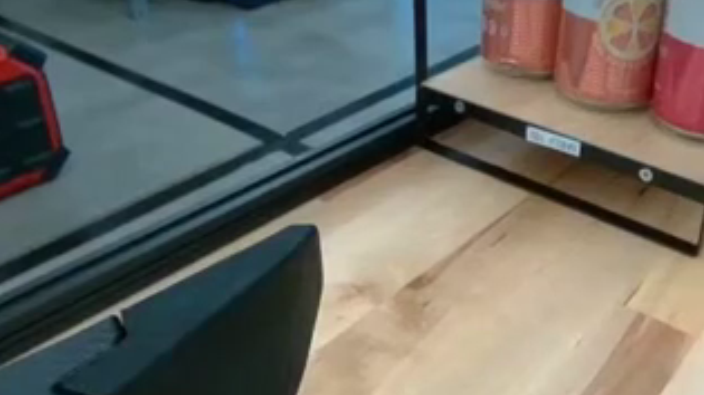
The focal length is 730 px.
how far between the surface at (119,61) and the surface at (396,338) 2.64 m
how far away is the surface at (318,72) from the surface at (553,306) 2.31 m
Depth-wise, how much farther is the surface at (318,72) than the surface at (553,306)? 2.25 m
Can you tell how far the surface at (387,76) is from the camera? 2.53 m
